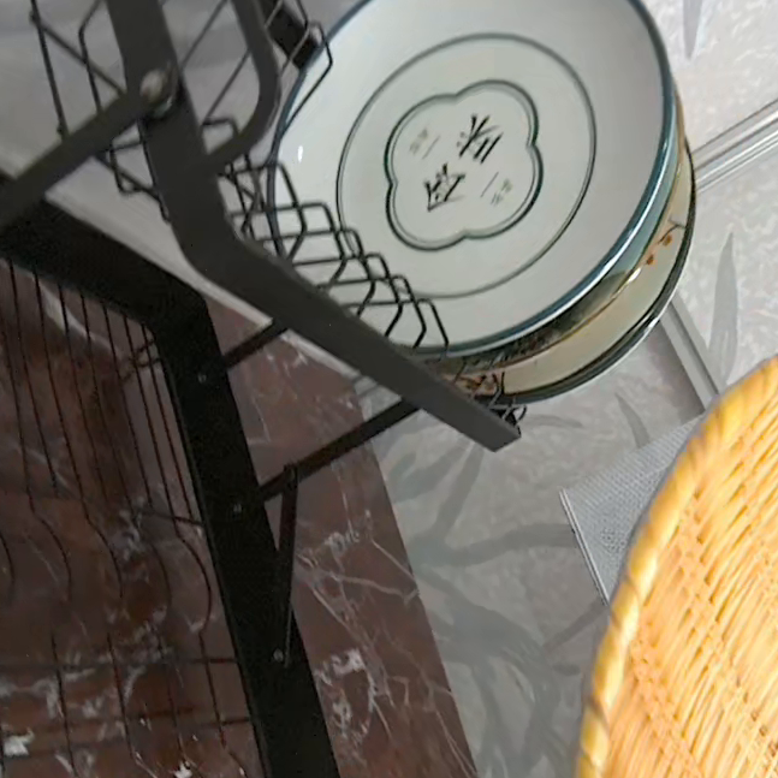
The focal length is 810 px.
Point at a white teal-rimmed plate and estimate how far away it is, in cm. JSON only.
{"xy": [483, 128], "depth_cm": 39.7}
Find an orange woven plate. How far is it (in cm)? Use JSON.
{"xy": [756, 649], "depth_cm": 22.8}
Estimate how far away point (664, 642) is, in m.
0.19
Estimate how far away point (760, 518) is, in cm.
21.3
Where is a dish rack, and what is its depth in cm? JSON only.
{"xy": [11, 675], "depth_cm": 39.6}
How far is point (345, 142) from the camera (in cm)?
41.6
